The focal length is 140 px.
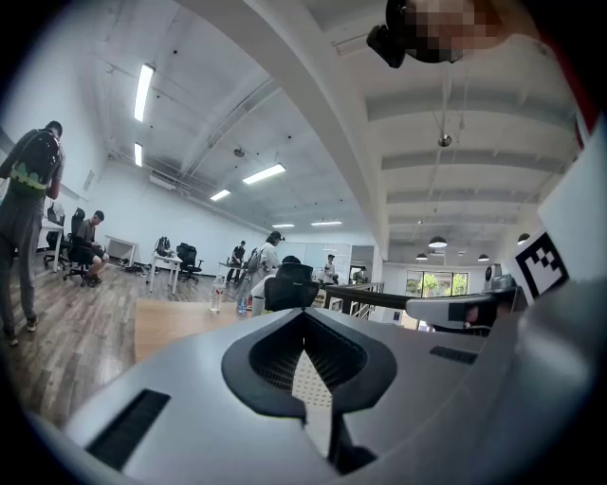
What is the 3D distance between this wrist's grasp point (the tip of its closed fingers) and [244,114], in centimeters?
313.7

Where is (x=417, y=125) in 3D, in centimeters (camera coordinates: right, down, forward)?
(208.1, -207.6, 176.1)

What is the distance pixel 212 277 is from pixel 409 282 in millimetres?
8538

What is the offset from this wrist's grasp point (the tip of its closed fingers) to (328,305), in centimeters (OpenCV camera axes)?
(17.7, 42.4, 86.3)

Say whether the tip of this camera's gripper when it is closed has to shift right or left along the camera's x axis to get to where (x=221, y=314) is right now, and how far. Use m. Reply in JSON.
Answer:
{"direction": "left", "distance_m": 0.485}

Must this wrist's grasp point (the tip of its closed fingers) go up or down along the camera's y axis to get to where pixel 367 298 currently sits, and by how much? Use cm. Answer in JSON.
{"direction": "down", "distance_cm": 35.7}

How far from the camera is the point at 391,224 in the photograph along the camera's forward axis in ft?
17.373

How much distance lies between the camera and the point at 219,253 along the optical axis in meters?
5.364

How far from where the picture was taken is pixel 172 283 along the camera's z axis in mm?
2951

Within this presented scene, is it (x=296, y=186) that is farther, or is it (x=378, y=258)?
(x=378, y=258)

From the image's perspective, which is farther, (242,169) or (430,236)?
(430,236)

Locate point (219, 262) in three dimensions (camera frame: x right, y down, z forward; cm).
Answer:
(-304.4, 85.5, 478.1)

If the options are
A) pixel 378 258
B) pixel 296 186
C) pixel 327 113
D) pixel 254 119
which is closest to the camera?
pixel 327 113

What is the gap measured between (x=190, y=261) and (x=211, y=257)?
109.8cm

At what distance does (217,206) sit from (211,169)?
68.17 inches

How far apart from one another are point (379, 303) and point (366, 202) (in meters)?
1.472

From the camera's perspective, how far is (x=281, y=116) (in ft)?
6.964

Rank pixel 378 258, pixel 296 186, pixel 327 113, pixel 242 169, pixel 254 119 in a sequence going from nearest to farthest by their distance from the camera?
pixel 327 113 → pixel 254 119 → pixel 242 169 → pixel 296 186 → pixel 378 258

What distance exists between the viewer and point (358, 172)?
1360 mm

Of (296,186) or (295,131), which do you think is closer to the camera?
(295,131)

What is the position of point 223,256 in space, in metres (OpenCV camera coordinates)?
(-3.287, 0.692, 5.470)

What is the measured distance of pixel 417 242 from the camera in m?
5.839

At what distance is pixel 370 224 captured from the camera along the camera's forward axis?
104.34 inches

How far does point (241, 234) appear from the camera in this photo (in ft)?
20.067

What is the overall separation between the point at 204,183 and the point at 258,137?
3.189m

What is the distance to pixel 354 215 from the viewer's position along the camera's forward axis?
19.091ft

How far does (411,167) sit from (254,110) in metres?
3.450
